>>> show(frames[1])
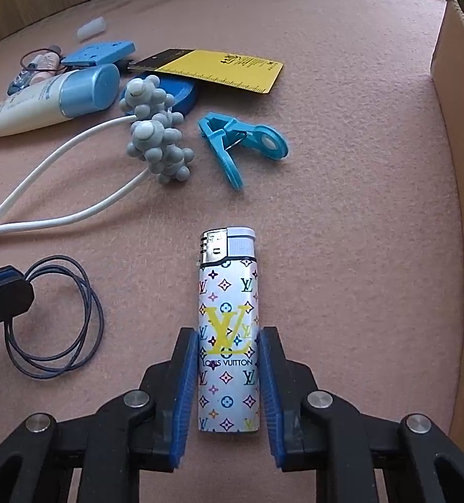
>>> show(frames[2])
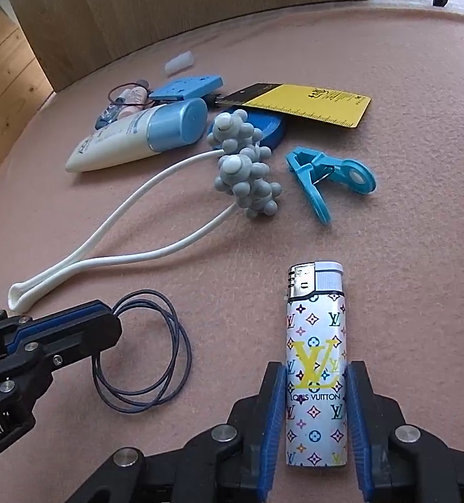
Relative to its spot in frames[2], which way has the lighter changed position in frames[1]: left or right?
left
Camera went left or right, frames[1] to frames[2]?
left
